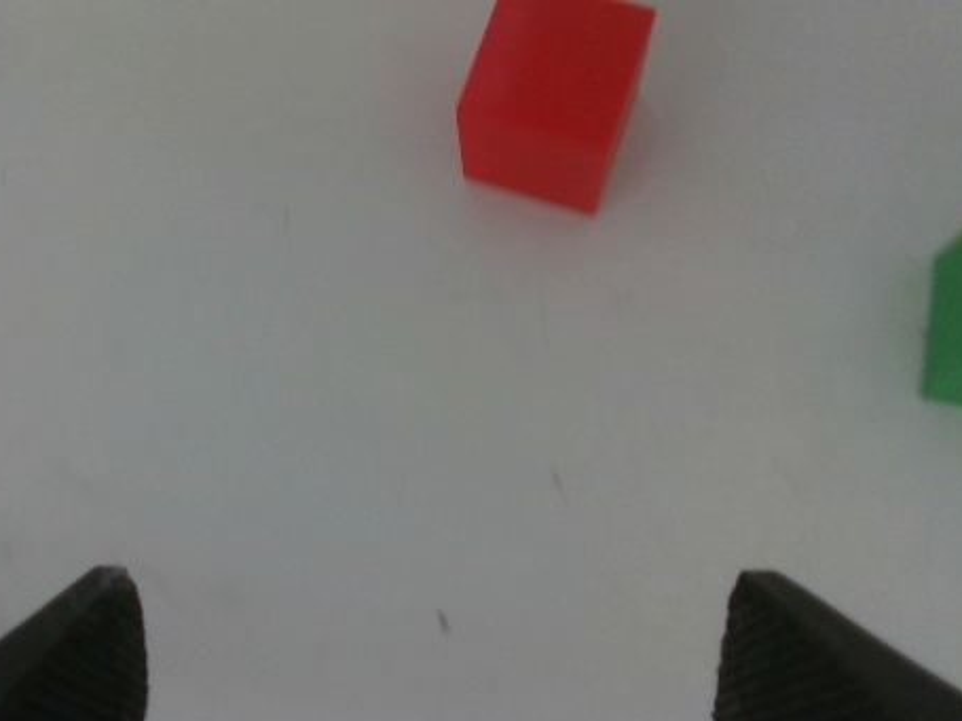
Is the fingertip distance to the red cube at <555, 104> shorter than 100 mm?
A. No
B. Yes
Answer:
A.
